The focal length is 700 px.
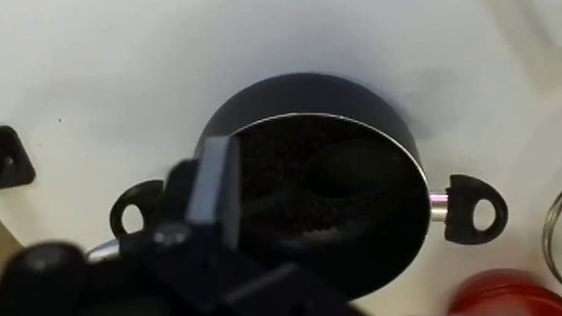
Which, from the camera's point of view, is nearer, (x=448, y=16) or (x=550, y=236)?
(x=448, y=16)

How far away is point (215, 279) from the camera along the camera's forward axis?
0.352 ft

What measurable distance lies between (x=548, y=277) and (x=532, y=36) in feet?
1.106

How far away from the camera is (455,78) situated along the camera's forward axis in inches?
28.58

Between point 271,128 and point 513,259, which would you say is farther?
point 513,259

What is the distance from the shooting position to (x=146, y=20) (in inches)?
27.33

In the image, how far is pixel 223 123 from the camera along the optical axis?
2.247 feet

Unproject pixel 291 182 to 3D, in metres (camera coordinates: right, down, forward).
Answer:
(0.012, 0.025, 0.776)

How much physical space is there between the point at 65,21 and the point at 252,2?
0.187 m

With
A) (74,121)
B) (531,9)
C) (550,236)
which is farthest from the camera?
(550,236)

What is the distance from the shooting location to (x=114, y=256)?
0.398 ft

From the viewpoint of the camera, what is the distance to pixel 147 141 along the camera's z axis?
0.776 m

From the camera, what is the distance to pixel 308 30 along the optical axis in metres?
0.697

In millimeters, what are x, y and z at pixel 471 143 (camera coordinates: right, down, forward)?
(208, -16, 771)

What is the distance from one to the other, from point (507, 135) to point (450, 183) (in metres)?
0.085

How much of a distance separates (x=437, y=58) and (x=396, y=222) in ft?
0.601

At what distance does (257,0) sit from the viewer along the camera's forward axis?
680mm

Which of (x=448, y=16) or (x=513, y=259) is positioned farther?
(x=513, y=259)

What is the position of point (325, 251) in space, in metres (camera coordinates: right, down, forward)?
(0.050, 0.103, 0.801)

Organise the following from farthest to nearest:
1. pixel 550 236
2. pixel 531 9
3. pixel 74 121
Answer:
1. pixel 550 236
2. pixel 74 121
3. pixel 531 9

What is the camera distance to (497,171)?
792 mm
